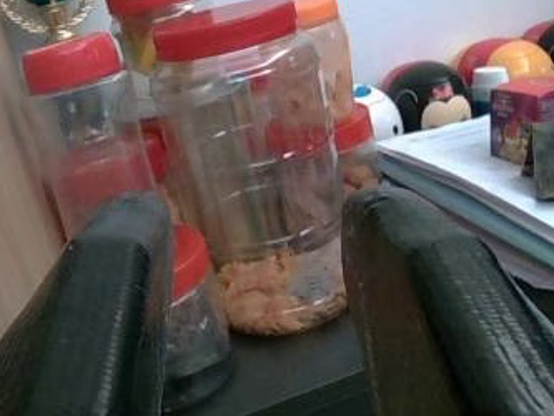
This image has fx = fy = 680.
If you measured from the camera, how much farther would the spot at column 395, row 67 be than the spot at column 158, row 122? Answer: About 36.9 cm further away.
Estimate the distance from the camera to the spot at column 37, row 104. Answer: Somewhere near 44.3 cm.
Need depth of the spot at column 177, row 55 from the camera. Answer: It's roughly 49.9 cm from the lens.
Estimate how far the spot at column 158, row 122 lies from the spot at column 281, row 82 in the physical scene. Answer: My estimate is 10.7 cm.
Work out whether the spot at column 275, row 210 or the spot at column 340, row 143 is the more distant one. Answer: My answer is the spot at column 340, row 143.
